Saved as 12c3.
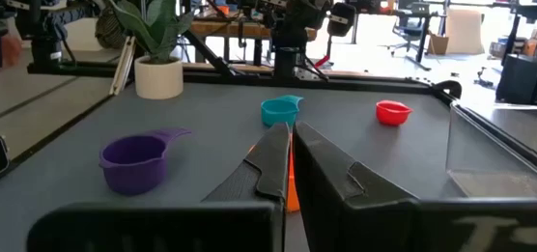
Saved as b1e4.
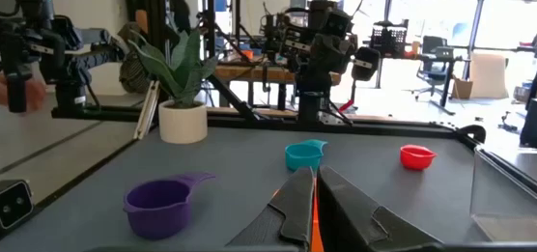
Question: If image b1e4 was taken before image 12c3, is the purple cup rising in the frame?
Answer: yes

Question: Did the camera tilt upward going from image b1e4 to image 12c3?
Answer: no

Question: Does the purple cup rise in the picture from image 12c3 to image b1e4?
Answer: no

